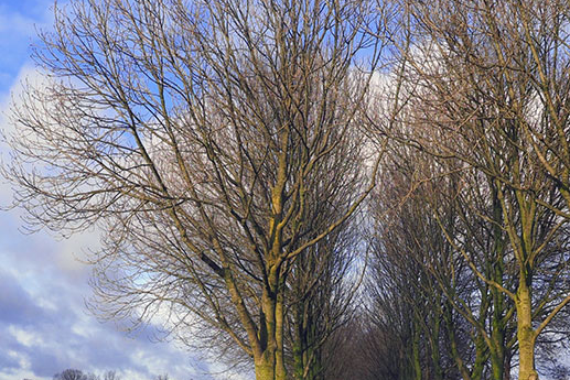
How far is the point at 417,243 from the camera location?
97.2 ft

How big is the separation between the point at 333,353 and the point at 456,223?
2350 centimetres

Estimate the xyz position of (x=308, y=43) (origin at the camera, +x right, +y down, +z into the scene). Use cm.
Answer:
(54, -347, 1945)

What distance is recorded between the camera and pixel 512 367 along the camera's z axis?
108 ft

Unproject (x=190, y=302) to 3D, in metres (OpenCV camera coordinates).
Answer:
(-2.77, 3.28, 23.55)

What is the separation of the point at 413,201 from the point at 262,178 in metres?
8.33

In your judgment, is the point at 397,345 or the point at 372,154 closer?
the point at 372,154

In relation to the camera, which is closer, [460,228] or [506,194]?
[506,194]

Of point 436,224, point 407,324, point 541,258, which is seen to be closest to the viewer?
point 541,258

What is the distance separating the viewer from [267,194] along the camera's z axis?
20.9 meters

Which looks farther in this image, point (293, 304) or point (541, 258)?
point (293, 304)

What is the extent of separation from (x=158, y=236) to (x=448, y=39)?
9.60 metres

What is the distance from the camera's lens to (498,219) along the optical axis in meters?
22.8

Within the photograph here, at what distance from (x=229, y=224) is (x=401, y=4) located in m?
7.77

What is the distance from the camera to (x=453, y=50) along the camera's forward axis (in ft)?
53.8

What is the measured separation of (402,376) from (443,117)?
33.4 m

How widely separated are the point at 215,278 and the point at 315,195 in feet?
12.5

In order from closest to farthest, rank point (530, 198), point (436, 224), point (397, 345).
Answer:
point (530, 198) → point (436, 224) → point (397, 345)

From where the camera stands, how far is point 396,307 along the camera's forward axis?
142 ft

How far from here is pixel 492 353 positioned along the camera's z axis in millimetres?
25296

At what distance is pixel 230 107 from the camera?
1897 centimetres

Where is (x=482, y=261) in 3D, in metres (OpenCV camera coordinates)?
(6.11, 2.23, 25.42)

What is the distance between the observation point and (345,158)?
2381 centimetres
